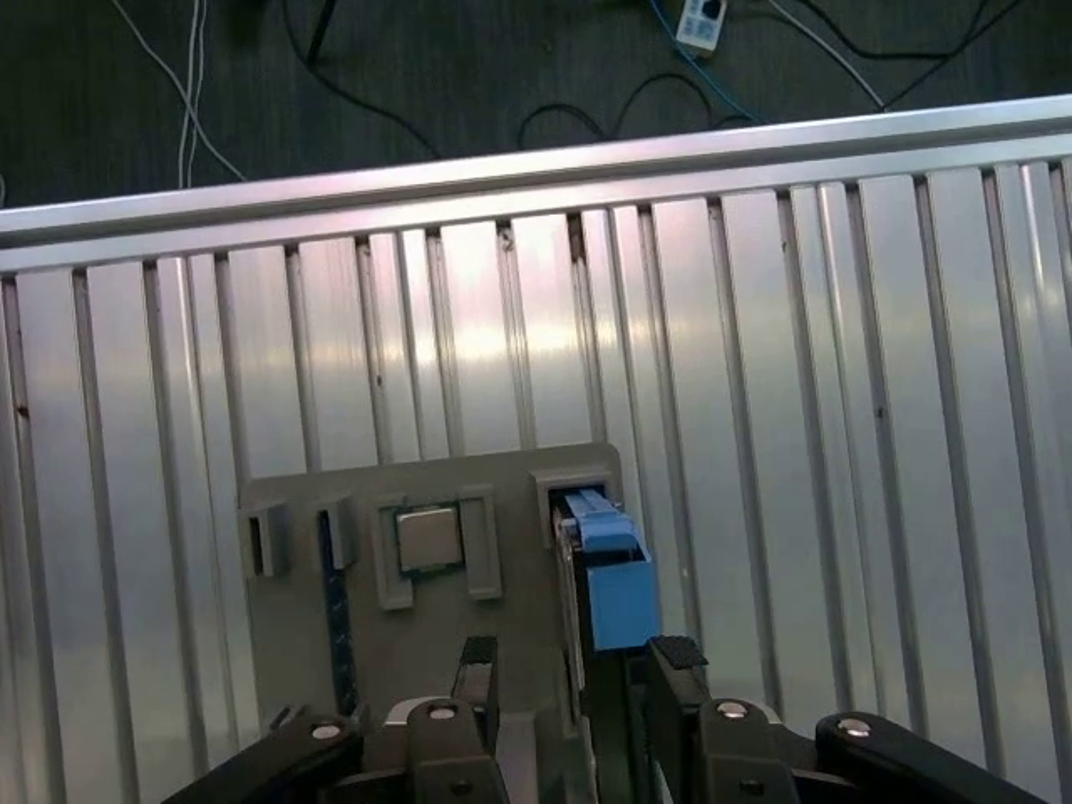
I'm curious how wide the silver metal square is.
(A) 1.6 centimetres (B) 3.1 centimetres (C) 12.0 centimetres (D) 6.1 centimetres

B

